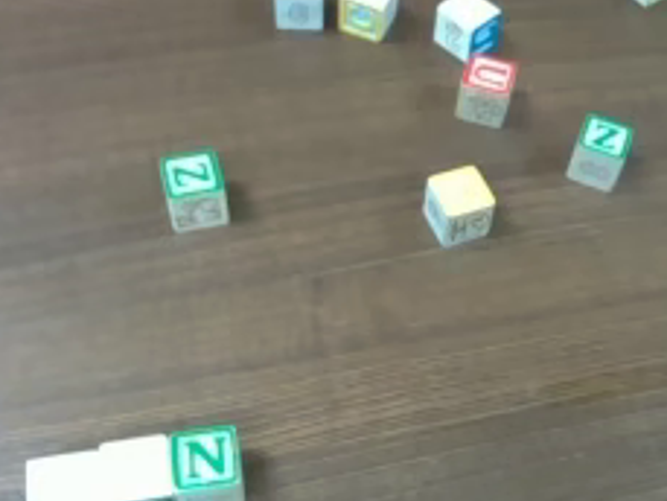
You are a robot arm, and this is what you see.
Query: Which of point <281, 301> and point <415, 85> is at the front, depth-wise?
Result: point <281, 301>
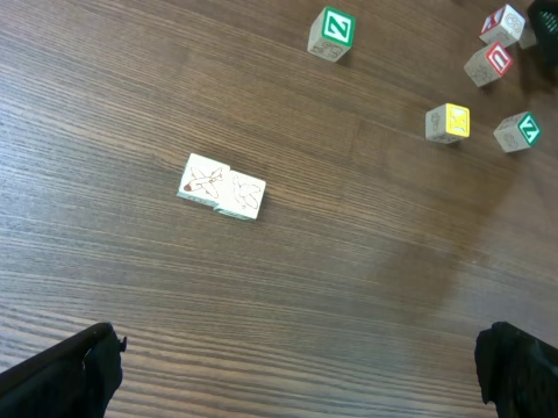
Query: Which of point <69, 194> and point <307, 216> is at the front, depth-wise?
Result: point <69, 194>
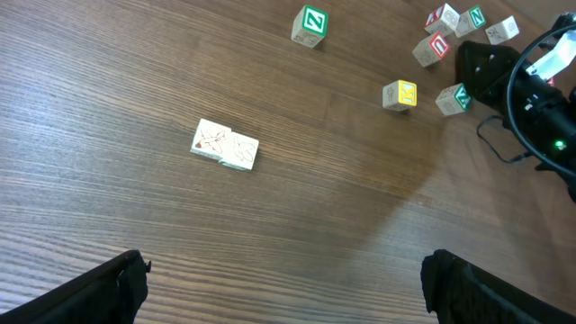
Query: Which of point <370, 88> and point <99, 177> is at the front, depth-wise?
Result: point <99, 177>
